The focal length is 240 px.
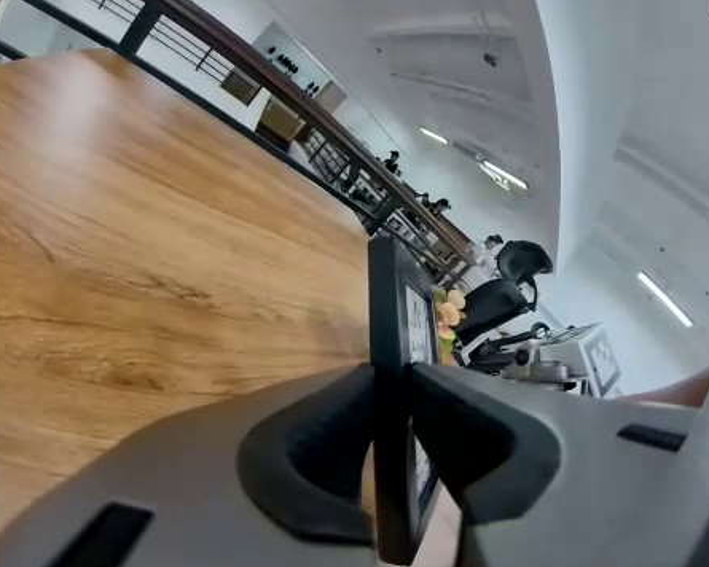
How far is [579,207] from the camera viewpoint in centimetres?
233.9

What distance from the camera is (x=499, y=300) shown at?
2.221 ft

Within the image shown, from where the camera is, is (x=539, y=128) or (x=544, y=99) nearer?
(x=544, y=99)

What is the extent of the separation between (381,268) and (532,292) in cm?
89.9

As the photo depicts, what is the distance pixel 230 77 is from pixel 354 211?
5389 millimetres

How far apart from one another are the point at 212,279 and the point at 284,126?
6071 mm

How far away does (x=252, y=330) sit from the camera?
24.0cm

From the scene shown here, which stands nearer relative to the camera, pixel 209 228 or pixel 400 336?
pixel 400 336

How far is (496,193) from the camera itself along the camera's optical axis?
15.343 feet

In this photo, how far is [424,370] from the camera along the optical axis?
98 mm

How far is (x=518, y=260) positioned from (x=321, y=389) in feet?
2.798

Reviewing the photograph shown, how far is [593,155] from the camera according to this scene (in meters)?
1.622

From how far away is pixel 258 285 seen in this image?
29.2cm

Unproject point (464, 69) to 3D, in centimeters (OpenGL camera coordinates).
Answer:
(176.7, 359.2, -280.2)

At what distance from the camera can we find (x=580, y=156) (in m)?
1.525

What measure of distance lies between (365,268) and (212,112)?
0.676 metres

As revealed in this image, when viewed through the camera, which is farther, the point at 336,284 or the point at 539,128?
the point at 539,128

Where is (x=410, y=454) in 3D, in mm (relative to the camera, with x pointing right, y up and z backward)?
(24, -82, -102)

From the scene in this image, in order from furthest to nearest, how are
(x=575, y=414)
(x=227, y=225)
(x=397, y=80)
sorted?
(x=397, y=80)
(x=227, y=225)
(x=575, y=414)

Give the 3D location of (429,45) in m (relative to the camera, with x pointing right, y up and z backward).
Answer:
(1.188, 4.140, -2.833)

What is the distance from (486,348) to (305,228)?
215.9 cm

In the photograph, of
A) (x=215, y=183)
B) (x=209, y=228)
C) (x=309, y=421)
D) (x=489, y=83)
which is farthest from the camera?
(x=489, y=83)

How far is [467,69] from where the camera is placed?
9.026 ft
